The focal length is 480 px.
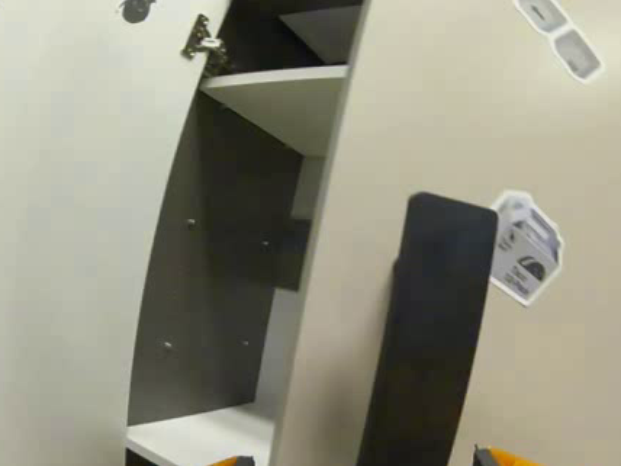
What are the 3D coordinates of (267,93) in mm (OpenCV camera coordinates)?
(-49, -174, 490)

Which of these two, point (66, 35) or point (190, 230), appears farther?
point (190, 230)

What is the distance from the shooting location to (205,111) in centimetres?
51.1

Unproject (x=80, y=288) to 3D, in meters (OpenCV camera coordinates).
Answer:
(-0.212, 0.054, 0.385)

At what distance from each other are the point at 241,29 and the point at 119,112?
224 mm

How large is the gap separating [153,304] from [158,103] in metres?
0.236

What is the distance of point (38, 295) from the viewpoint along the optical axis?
34.7 cm

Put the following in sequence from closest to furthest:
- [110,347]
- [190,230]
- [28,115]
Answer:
1. [28,115]
2. [110,347]
3. [190,230]

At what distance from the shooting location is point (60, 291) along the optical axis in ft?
1.200

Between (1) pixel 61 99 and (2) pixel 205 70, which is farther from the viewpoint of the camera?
(2) pixel 205 70

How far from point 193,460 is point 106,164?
335 millimetres

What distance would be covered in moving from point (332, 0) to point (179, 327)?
48.7 cm

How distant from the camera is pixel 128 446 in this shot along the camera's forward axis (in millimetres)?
422

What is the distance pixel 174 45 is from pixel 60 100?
0.156 metres

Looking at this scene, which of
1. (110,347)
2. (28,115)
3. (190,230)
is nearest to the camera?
(28,115)

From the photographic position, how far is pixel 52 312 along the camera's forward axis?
359 mm

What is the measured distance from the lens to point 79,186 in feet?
1.234

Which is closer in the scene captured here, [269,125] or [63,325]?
[63,325]

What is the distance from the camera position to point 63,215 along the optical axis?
365 millimetres

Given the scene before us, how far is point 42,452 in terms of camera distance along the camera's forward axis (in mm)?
338

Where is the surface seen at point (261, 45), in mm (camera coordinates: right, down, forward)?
(-69, -282, 569)

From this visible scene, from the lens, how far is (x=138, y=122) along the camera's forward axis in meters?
0.424

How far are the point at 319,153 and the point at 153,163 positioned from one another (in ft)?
0.955
